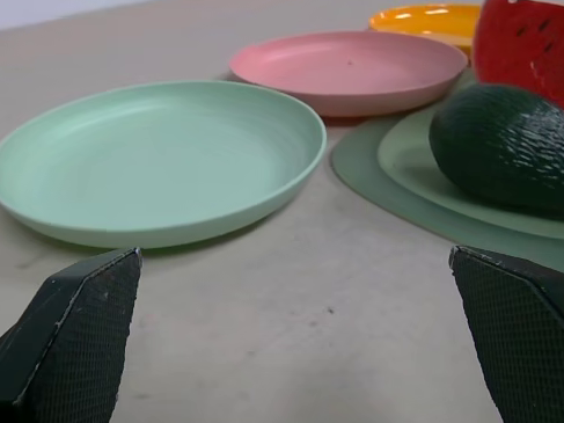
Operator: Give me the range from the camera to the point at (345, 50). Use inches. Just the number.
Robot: 17.7
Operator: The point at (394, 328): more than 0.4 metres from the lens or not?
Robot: Nope.
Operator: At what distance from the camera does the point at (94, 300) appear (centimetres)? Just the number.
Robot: 7.5
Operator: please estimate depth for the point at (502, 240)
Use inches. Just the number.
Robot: 8.3
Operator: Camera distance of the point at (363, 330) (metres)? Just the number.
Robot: 0.173
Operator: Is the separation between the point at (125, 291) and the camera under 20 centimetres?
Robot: Yep.
